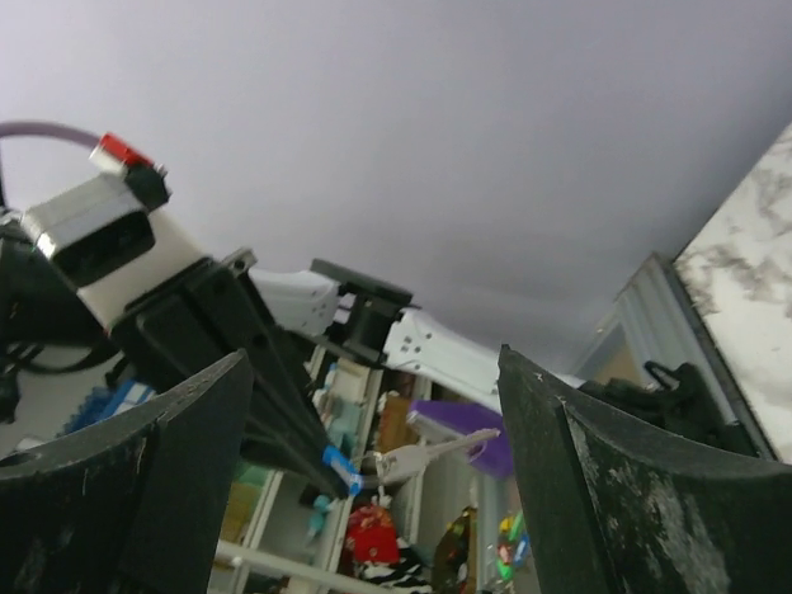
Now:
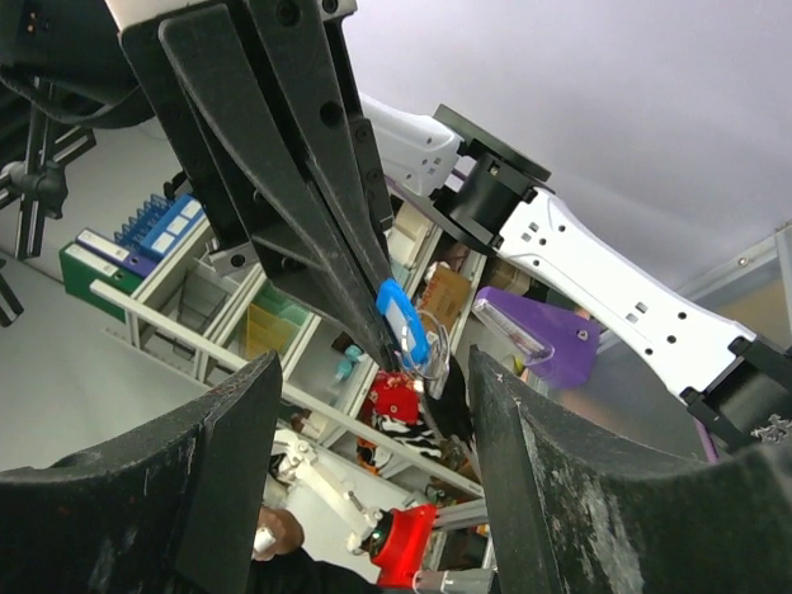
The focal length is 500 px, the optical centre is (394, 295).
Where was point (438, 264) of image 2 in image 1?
[387, 394]
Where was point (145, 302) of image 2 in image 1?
hidden
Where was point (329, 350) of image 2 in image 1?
[297, 507]
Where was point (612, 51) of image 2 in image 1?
[447, 201]
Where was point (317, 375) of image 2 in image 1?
[290, 536]
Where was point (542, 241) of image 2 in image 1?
[417, 349]
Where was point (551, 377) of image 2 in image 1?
[493, 470]
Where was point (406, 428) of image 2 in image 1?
[391, 569]
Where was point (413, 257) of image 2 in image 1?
[362, 392]
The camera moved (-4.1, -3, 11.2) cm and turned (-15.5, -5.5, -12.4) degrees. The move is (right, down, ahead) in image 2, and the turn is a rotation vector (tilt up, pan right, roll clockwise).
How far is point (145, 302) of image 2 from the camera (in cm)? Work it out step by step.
Match in image 1: hidden, so can't triangulate
Depth: about 191.8 cm
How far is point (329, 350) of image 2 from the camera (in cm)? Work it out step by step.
Match in image 1: (297, 507)
Lens distortion: small
Without the rotation = (297, 507) rotated by (15.5, 5.5, 12.4) degrees = (325, 341)
Parallax in y = 341 - 350 = -9 px, too small to triangulate
Depth: about 253.9 cm
